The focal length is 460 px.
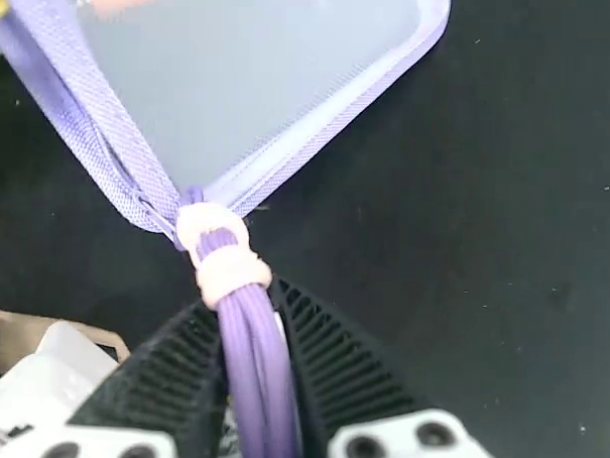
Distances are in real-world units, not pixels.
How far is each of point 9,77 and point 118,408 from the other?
174 millimetres

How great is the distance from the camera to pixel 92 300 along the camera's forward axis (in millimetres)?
217

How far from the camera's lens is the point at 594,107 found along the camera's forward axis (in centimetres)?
30.9

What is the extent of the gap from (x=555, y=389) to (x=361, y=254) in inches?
7.48

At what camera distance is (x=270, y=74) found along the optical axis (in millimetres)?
229

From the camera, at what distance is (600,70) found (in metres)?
0.307

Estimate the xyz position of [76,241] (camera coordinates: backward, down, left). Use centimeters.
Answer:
(-21.2, 0.6, 10.6)

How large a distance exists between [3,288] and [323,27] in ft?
0.652

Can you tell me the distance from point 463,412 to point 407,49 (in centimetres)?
23.1

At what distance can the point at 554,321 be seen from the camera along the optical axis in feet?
1.059

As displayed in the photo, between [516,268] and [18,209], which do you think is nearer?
[18,209]

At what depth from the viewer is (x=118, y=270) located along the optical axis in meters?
0.220

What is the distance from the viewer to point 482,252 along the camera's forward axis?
0.293m

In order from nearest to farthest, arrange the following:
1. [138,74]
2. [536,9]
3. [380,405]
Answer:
[380,405], [138,74], [536,9]

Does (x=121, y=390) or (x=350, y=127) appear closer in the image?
(x=121, y=390)

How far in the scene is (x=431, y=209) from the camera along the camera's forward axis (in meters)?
0.275

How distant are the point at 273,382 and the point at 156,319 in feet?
0.484

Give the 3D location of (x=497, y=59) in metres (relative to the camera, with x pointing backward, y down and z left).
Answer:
(-0.278, -0.102, -0.115)

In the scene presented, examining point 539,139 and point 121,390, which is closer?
point 121,390

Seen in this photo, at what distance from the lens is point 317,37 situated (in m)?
0.238

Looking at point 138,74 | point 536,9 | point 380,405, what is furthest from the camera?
point 536,9

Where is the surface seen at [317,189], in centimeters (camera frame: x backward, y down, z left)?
(-25.0, -2.2, -0.7)

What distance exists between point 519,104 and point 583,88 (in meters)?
0.054
